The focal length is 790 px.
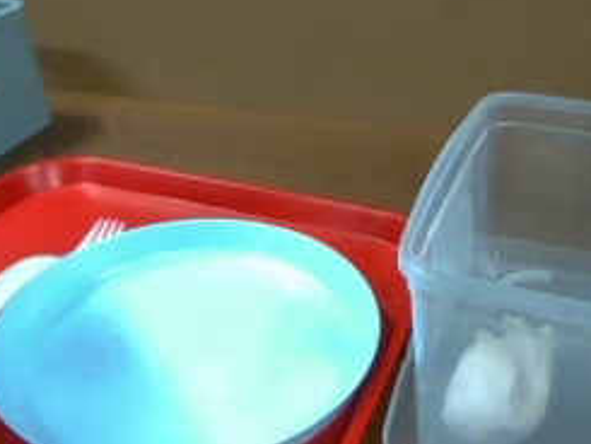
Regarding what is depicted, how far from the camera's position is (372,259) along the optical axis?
0.46m

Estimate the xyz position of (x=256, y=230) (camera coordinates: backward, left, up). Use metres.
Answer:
(-0.458, 0.021, -0.004)

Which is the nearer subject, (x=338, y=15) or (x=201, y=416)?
(x=201, y=416)

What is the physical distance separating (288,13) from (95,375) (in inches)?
13.68

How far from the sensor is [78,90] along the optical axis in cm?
72.2

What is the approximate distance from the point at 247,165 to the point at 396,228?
0.15m

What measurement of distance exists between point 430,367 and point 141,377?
142mm

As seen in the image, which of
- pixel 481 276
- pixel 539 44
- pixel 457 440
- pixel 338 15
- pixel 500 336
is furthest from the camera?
pixel 338 15

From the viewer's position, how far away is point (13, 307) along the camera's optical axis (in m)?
0.41

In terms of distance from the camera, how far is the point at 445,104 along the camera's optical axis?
612 millimetres

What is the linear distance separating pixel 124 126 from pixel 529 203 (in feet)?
1.16

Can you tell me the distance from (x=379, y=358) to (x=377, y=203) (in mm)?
160

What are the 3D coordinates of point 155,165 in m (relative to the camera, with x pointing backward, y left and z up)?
(-0.578, 0.101, 0.042)

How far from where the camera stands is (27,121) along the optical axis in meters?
0.63

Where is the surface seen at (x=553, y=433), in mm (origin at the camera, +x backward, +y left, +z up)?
(-289, -95, -77)

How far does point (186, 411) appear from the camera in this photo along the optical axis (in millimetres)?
358

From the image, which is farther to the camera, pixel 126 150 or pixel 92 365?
pixel 126 150

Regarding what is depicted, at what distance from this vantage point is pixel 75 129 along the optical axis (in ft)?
2.10

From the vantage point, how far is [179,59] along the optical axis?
67.2cm

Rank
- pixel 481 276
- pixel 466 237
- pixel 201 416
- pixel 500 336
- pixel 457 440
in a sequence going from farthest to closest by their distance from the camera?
pixel 481 276
pixel 466 237
pixel 201 416
pixel 457 440
pixel 500 336

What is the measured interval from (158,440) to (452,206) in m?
0.16

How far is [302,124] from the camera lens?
25.16 inches

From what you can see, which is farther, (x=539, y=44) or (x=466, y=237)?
(x=539, y=44)
